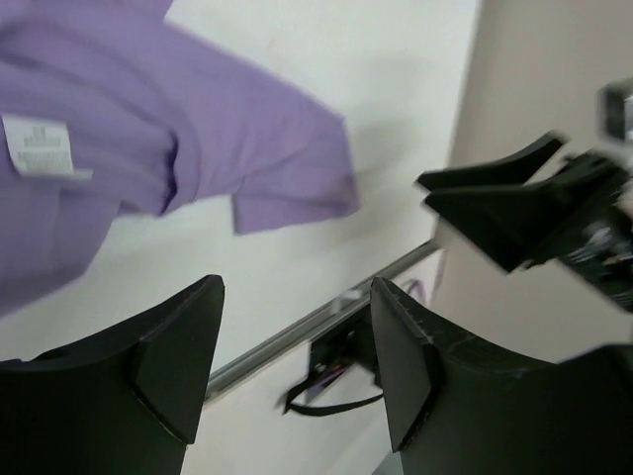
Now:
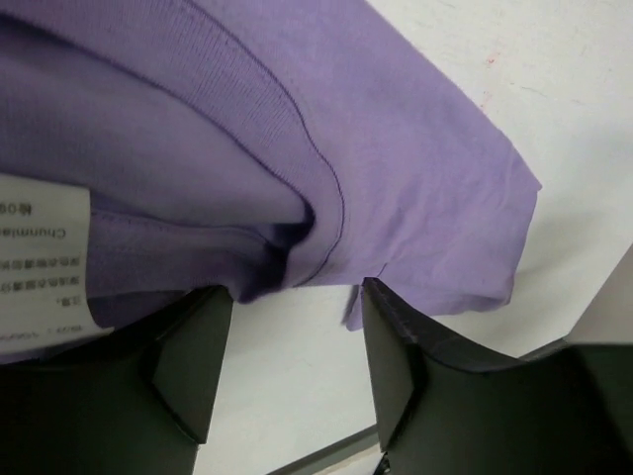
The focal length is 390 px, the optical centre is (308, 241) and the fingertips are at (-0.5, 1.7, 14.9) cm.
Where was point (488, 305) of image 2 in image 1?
[342, 210]
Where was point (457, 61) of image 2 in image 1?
[249, 48]
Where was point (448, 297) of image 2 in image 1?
[307, 206]
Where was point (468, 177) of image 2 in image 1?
[278, 116]
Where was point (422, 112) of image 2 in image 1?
[231, 77]
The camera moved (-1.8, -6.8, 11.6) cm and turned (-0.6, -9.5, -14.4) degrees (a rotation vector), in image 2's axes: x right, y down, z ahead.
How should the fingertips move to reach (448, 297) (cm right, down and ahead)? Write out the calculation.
Same point in image 1: (307, 206)
Lens distortion: small
Without the rotation = (307, 206) rotated by (0.6, 9.5, 14.4) degrees = (381, 210)
Parallax in y = 210 − 297 = -87 px
Pixels from centre = 210 − 241 = -31 px
Depth = (focal length × move down − pixels from centre × move ahead) / parallax = (390 × (-6.8) − (-31) × 11.6) / (-87) = (-2652 − (-359.6)) / (-87) = -2292.4 / (-87) = 26.3 cm
Right of the camera = (x − centre x) × depth / focal length = (448 − 308) × 26.3 / 390 = 9.4 cm
Down from the camera = (y − centre y) × depth / focal length = (297 − 241) × 26.3 / 390 = 3.8 cm
Offset = (right, down, depth) − fingertips = (9.4, 3.8, 26.3) − (-0.5, 1.7, 14.9) = (9.9, 2.1, 11.4) cm
Between the fingers? no
